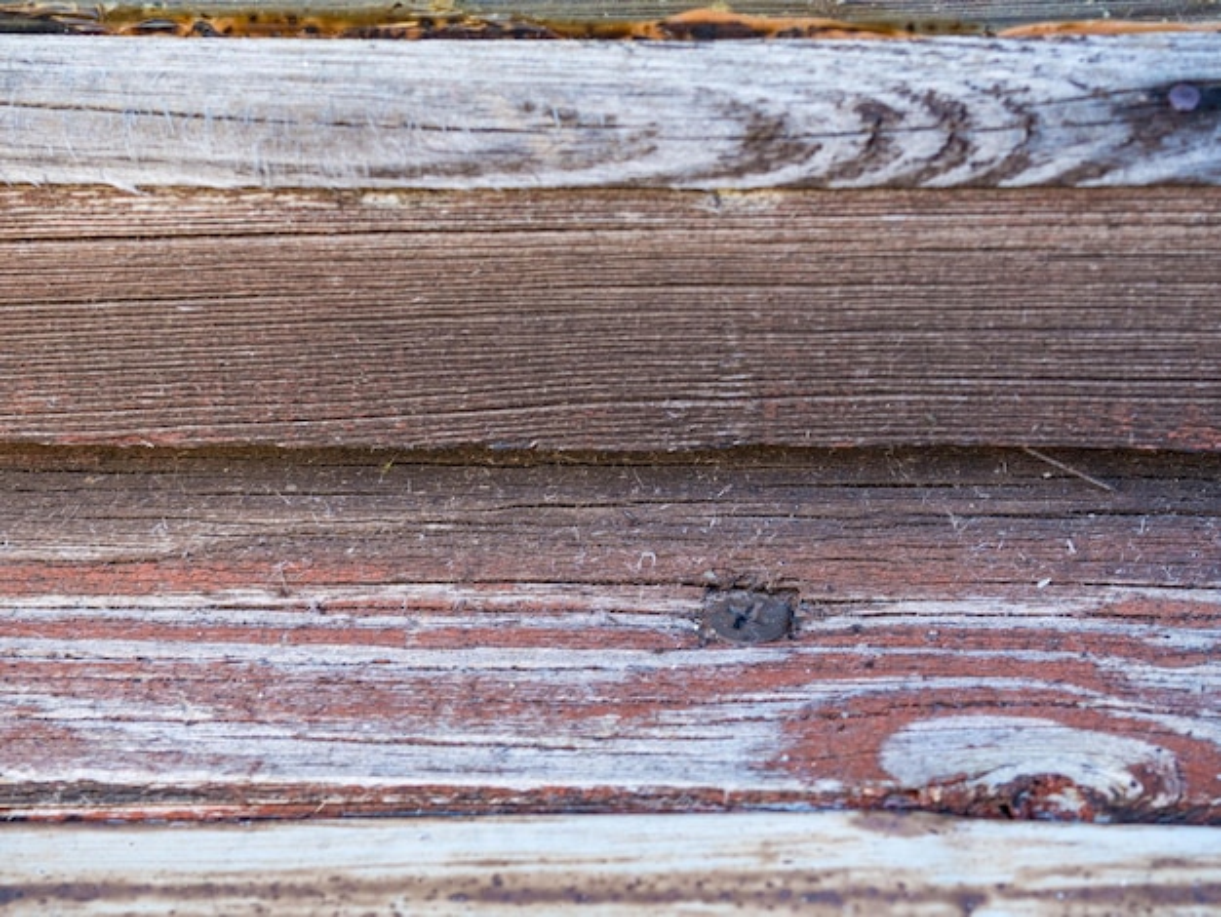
how long is the knot in wood at [746, 615]
[meters] Number only.
0.020
